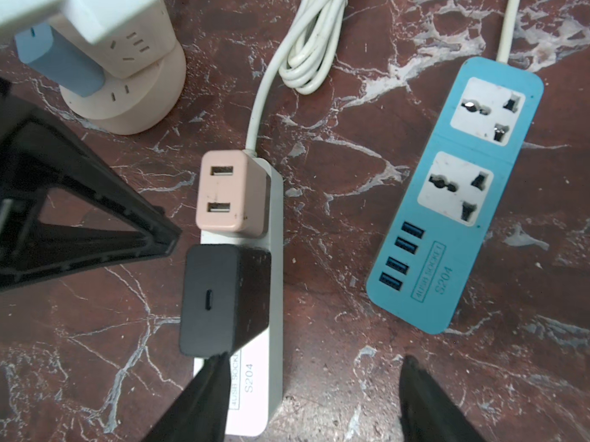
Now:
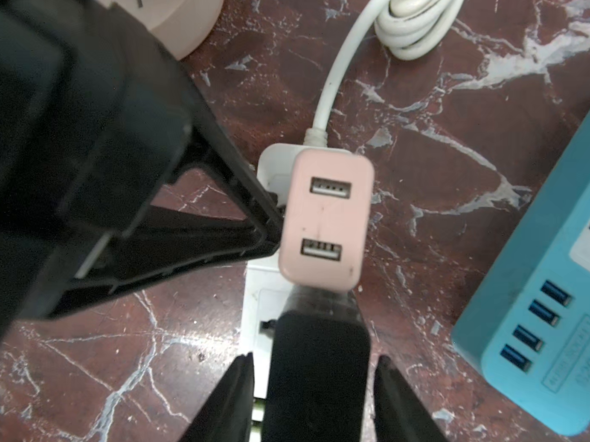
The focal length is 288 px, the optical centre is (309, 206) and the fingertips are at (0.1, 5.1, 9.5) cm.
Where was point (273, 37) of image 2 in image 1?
[219, 96]
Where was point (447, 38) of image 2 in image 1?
[334, 74]
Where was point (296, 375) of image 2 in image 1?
[192, 280]
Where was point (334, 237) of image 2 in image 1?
[225, 199]
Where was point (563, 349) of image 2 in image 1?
[423, 269]
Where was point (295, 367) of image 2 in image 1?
[191, 276]
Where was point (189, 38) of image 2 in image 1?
[161, 106]
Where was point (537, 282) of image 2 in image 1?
[398, 224]
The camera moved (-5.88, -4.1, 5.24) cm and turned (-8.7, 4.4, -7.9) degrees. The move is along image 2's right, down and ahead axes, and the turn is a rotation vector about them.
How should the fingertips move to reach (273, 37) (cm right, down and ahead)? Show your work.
Match in image 1: (219, 96)
Lens distortion: small
Without the rotation = (219, 96) rotated by (8.7, -4.4, 7.9) degrees = (207, 24)
Disparity in x = 207 - 273 = -66 px
Pixels from centre = 207 - 309 = -102 px
Depth = (focal length * move right - pixels from centre * move ahead) / disparity = (288 * (-5.88) - (-102) * 5.24) / (-66) = (-1693.44 - (-534.48)) / (-66) = -1158.96 / (-66) = 17.6 cm
Right of the camera: about -2.2 cm
Down from the camera: about -9.6 cm
Offset = (right, down, depth) - fingertips = (-2.2, -9.6, 17.6) - (0.1, 5.1, 9.5) = (-2.3, -14.7, 8.1) cm
Between the fingers? no
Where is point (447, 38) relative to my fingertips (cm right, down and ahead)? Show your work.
Match in image 1: (334, 74)
Lens distortion: small
Without the rotation = (334, 74) rotated by (8.7, -4.4, 7.9) degrees = (336, 22)
Disparity in x = 336 - 447 = -111 px
Pixels from centre = 336 - 309 = 27 px
Depth = (focal length * move right - pixels from centre * move ahead) / disparity = (288 * (-5.88) - 27 * 5.24) / (-111) = (-1693.44 - 141.48) / (-111) = -1834.92 / (-111) = 16.5 cm
Right of the camera: about 7.9 cm
Down from the camera: about -9.0 cm
Offset = (right, down, depth) - fingertips = (7.9, -9.0, 16.5) - (0.1, 5.1, 9.5) = (7.8, -14.1, 7.0) cm
Between the fingers? no
